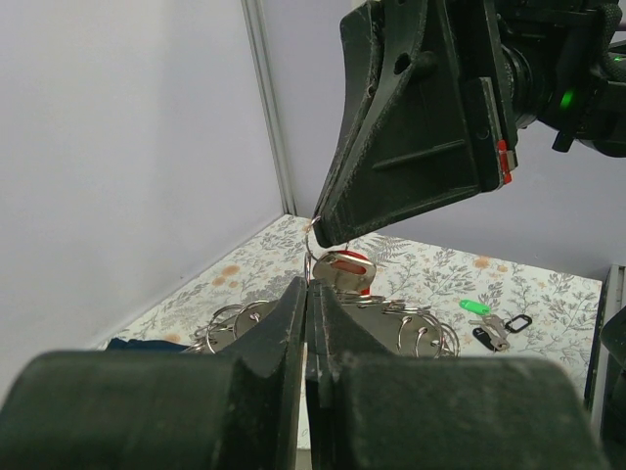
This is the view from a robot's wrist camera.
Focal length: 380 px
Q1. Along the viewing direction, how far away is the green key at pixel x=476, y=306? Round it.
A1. Roughly 63 centimetres

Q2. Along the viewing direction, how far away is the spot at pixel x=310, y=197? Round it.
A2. Roughly 101 centimetres

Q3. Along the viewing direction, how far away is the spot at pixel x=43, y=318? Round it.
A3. Roughly 62 centimetres

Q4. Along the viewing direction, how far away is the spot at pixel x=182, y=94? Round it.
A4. Roughly 74 centimetres

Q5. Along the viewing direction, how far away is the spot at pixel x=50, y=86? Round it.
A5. Roughly 57 centimetres

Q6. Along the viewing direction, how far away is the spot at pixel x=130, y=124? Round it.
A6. Roughly 67 centimetres

